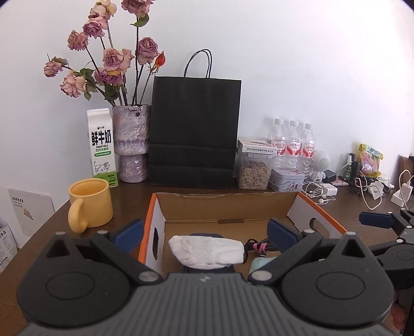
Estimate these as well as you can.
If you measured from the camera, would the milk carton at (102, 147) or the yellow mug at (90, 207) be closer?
yellow mug
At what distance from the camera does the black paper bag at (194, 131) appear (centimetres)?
53.7
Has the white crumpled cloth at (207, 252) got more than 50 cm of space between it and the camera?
no
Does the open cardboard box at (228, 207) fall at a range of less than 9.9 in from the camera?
no
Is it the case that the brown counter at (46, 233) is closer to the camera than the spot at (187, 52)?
yes
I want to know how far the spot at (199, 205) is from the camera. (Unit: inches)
15.4
